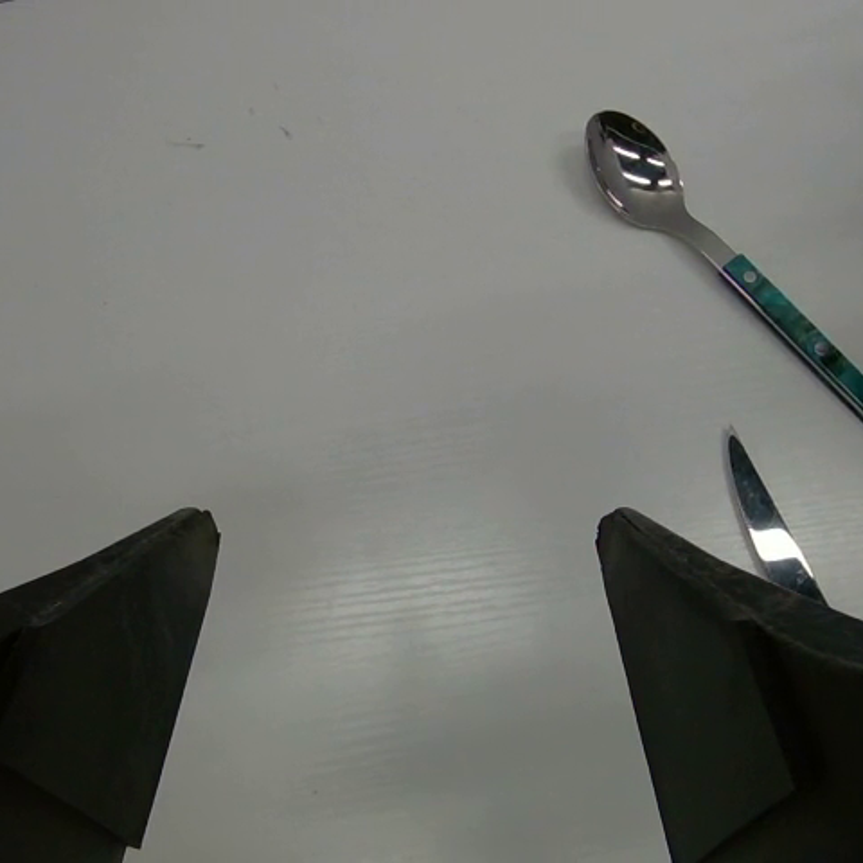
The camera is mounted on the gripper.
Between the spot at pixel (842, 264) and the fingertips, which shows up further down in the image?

the fingertips

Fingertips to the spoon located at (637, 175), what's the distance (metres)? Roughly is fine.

0.26

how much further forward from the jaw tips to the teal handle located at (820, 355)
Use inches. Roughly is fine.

6

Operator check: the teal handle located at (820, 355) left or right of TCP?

right

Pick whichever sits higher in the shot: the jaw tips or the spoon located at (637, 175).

the spoon located at (637, 175)

